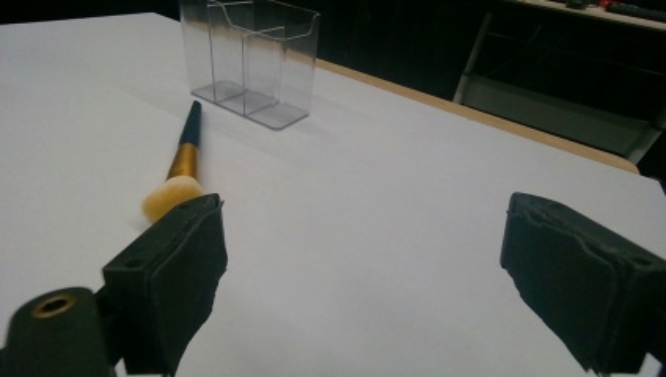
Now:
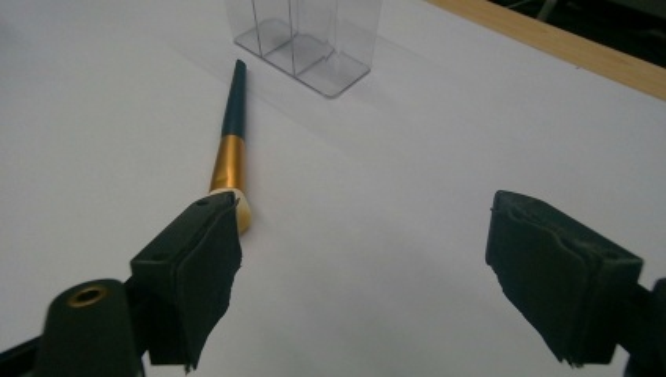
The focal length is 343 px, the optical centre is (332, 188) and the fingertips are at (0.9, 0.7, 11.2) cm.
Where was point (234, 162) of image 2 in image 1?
[191, 161]
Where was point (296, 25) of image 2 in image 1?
[247, 85]
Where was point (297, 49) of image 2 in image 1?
[248, 99]
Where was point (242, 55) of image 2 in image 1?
[198, 100]
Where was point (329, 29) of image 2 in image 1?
[274, 89]
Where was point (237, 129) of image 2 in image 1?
[194, 140]
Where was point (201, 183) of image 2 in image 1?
[156, 182]
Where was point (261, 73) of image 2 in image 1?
[215, 113]
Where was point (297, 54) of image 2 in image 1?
[248, 102]
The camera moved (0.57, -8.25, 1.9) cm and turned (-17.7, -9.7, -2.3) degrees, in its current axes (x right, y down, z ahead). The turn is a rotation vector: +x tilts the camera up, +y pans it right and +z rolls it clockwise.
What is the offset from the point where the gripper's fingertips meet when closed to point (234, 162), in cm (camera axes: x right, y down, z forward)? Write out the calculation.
Match in image 1: (191, 161)
Lens distortion: small
Corrected for the turn = (191, 161) rotated by (17.7, 9.7, 2.3) degrees = (251, 48)
Parallax in y = 48 − 162 = -114 px
Pixels from centre = 48 − 188 = -140 px
Depth = (focal length × move down − pixels from centre × move ahead) / parallax = (343 × (-8.25) − (-140) × 1.9) / (-114) = (-2829.75 − (-266)) / (-114) = -2563.75 / (-114) = 22.5 cm
Right of the camera = (x − centre x) × depth / focal length = (234 − 332) × 22.5 / 343 = -6.4 cm
Down from the camera = (y − centre y) × depth / focal length = (162 − 188) × 22.5 / 343 = -1.7 cm
From the fingertips = (right, down, depth) − fingertips = (-6.4, -1.7, 22.5) − (0.9, 0.7, 11.2) = (-7.3, -2.4, 11.3) cm
If I closed now, would that point be between the fingertips? no
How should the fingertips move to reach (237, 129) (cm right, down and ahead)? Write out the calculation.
Match in image 1: (194, 140)
Lens distortion: small
Corrected for the turn = (194, 140) rotated by (17.7, 9.7, 2.3) degrees = (252, 24)
Parallax in y = 24 − 129 = -105 px
Pixels from centre = 24 − 188 = -164 px
Depth = (focal length × move down − pixels from centre × move ahead) / parallax = (343 × (-8.25) − (-164) × 1.9) / (-105) = (-2829.75 − (-311.6)) / (-105) = -2518.15 / (-105) = 24.0 cm
Right of the camera = (x − centre x) × depth / focal length = (237 − 332) × 24.0 / 343 = -6.6 cm
Down from the camera = (y − centre y) × depth / focal length = (129 − 188) × 24.0 / 343 = -4.1 cm
From the fingertips = (right, down, depth) − fingertips = (-6.6, -4.1, 24.0) − (0.9, 0.7, 11.2) = (-7.5, -4.8, 12.8) cm
If I closed now, would that point be between the fingertips? no
